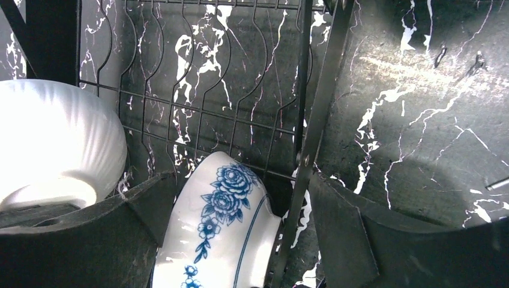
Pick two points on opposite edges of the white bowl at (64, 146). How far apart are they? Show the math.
True size ≈ 8.1 cm
Edge pixels: (63, 83), (63, 201)
Size in the image = 201 − 83 = 118 px
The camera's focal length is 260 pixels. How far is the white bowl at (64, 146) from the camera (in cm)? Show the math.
Distance from the camera = focal length × true size / size in the image = 260 × 8.1 / 118 = 17.8 cm
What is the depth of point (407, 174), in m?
0.19
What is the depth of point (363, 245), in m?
0.08
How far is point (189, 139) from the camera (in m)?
0.27
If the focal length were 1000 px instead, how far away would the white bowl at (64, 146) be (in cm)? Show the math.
Distance from the camera = focal length × true size / size in the image = 1000 × 8.1 / 118 = 68.6 cm
